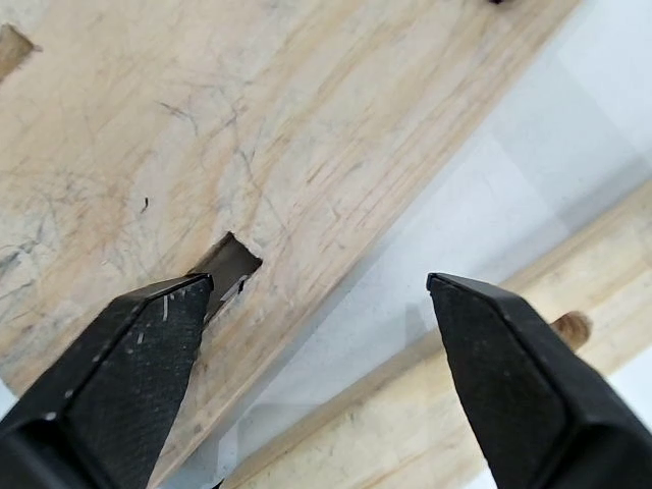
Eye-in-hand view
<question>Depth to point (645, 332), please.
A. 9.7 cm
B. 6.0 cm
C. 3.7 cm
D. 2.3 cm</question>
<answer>A.</answer>
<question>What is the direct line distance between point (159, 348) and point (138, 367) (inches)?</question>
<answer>0.3 in</answer>
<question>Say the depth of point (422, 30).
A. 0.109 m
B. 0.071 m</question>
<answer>A.</answer>
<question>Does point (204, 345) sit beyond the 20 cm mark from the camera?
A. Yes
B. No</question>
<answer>B.</answer>
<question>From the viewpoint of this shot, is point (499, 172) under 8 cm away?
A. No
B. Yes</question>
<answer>A.</answer>
